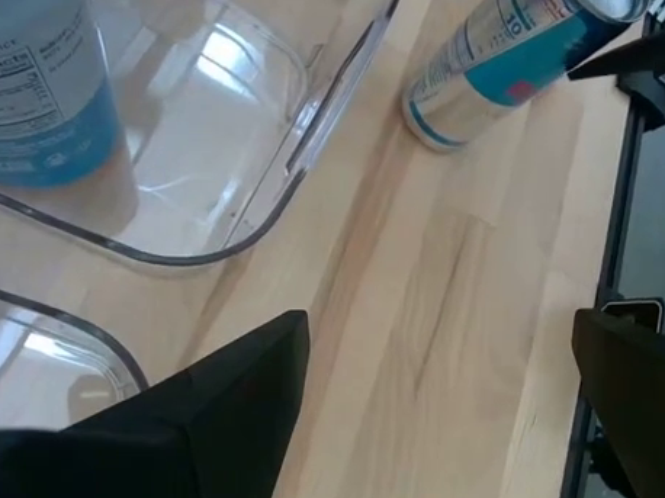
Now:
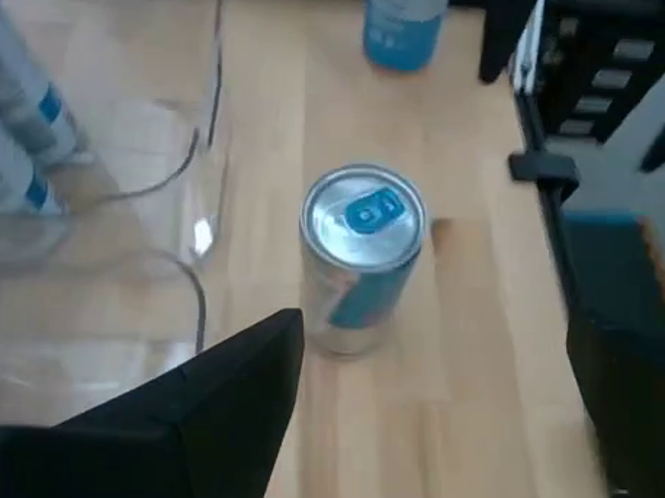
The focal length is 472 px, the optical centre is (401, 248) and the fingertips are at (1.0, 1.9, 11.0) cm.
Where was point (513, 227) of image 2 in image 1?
[599, 118]
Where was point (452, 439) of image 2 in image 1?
[485, 261]
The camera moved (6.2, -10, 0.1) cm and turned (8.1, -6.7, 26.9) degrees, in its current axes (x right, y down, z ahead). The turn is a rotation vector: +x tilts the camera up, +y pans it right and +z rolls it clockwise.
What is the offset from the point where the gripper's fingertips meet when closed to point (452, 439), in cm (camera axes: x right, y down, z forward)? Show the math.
Same point in image 1: (485, 261)
Lens distortion: small
Without the rotation = (485, 261) rotated by (-8.1, 6.7, -26.9) degrees = (555, 273)
Parallax in y = 273 − 439 = -166 px
Pixels from centre = 273 − 248 = 25 px
Depth = (focal length × move down − pixels from centre × move ahead) ÷ parallax = (472 × (-10) − 25 × 0.1) ÷ (-166) = (-4720 − 2.5) ÷ (-166) = -4722.5 ÷ (-166) = 28.4 cm
Right of the camera = (x − centre x) × depth ÷ focal length = (452 − 401) × 28.4 ÷ 472 = 3.1 cm
Down from the camera = (y − centre y) × depth ÷ focal length = (439 − 248) × 28.4 ÷ 472 = 11.5 cm
From the fingertips = (right, down, depth) − fingertips = (3.1, 11.5, 28.4) − (1.0, 1.9, 11.0) = (2.1, 9.6, 17.4) cm
Between the fingers? no
